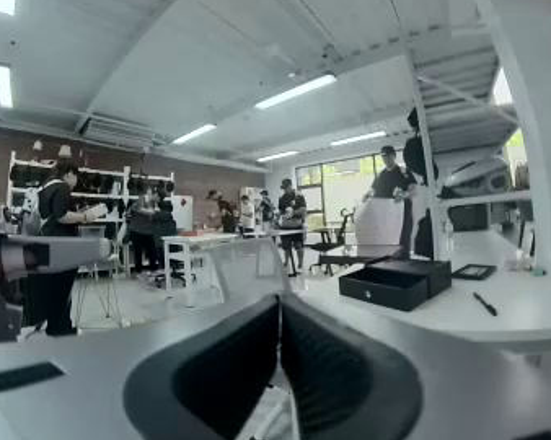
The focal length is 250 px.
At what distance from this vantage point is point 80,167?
3.820m

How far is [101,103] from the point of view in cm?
334.0

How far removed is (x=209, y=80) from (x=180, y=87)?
1.615ft

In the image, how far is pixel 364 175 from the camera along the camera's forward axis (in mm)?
5097

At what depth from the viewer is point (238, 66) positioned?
2756 mm

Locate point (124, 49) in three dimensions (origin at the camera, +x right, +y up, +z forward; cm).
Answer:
(-174.2, 183.5, 210.6)

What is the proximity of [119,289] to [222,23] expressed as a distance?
3.783 m

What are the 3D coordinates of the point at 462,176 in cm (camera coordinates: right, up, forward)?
(120.8, 24.0, 133.4)

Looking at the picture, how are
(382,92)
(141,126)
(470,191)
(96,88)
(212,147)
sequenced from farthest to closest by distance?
(212,147)
(141,126)
(382,92)
(96,88)
(470,191)

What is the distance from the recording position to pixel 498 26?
0.602 meters

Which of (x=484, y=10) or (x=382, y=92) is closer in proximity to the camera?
(x=484, y=10)

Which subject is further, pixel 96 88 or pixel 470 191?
pixel 96 88

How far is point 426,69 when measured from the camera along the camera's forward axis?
1.227m

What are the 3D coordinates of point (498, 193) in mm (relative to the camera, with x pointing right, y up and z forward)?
(1368, 111, 1188)

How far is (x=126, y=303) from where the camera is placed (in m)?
2.818

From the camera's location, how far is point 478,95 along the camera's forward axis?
151.5 cm

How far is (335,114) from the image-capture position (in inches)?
177.10

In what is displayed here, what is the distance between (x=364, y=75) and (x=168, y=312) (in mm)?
4062

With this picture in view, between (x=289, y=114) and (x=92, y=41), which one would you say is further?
(x=289, y=114)

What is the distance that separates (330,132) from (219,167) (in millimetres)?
2580

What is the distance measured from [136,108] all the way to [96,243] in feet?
14.966

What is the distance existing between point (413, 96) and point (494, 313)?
4500 mm

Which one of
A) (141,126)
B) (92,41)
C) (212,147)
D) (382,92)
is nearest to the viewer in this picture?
(92,41)
